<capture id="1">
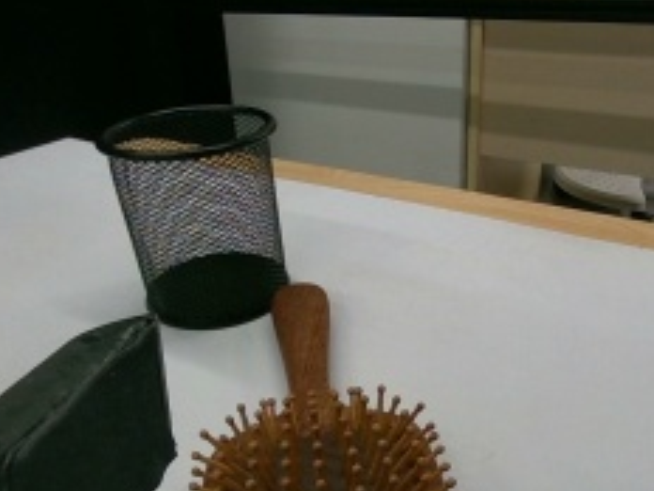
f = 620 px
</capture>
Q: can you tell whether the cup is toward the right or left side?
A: left
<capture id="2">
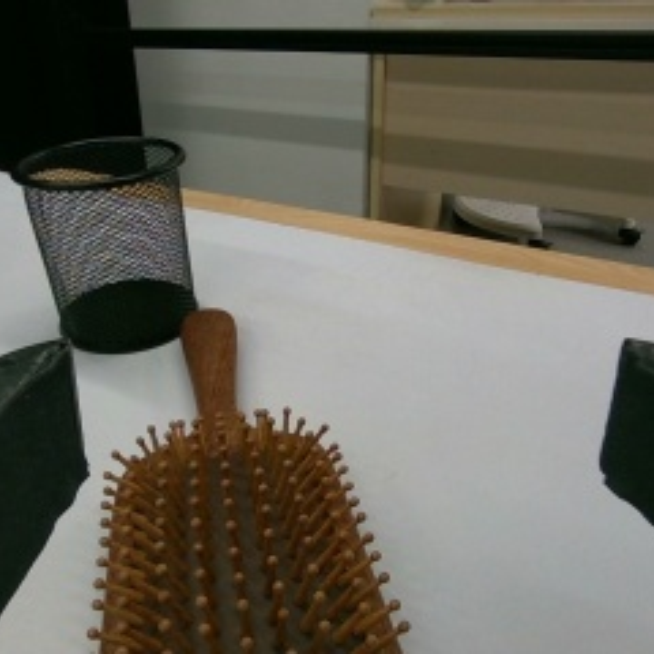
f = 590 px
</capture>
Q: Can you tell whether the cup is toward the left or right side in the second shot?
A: left
